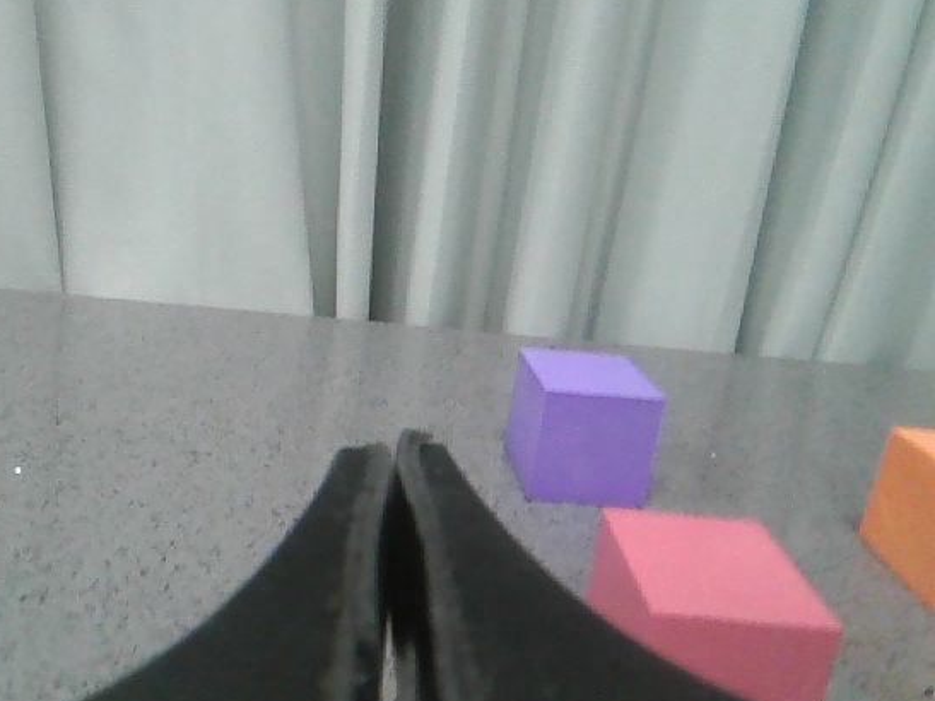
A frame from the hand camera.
How wide is the purple cube at (583,428) where the fingers would close on it?
Roughly 8cm
How far are the pink-red cube at (713,609) and the purple cube at (583,428) from each other?
Roughly 16cm
What's the distance from my viewpoint to the pink-red cube at (713,609)?
Roughly 25cm
